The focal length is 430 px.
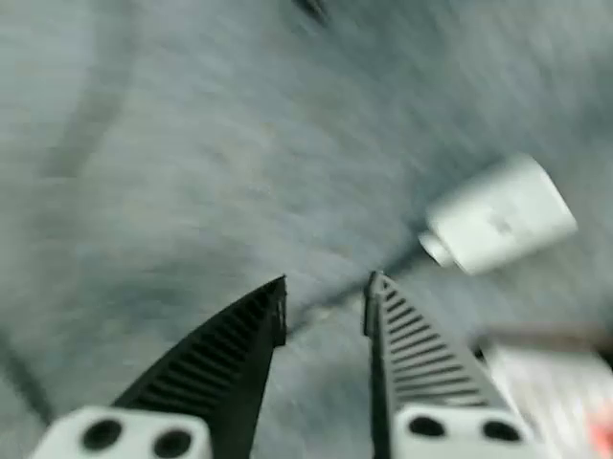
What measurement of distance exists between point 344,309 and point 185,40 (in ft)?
0.487

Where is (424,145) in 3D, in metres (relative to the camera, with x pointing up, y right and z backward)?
(0.037, 0.053, -0.193)

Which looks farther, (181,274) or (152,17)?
(181,274)

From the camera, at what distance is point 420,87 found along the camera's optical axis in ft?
0.610

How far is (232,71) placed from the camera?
19.3cm

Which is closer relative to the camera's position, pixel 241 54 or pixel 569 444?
pixel 241 54

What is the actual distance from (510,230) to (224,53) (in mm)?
147

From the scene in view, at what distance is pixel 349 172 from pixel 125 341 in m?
0.157

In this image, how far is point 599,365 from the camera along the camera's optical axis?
209 mm

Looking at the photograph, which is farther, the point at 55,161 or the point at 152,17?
the point at 55,161

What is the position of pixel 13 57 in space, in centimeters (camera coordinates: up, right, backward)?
(8.3, -14.1, -20.8)

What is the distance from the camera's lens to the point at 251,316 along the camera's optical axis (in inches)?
4.37

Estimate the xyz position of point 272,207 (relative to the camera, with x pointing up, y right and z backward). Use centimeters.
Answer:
(1.1, -1.6, -20.9)

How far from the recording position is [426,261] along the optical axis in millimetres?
209

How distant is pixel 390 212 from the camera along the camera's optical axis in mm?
203

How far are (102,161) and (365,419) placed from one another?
0.197 metres

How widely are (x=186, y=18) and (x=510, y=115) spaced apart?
147mm

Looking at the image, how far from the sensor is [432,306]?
0.708 ft

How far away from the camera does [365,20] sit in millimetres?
181

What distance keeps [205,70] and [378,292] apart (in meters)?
0.134

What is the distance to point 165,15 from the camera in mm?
193
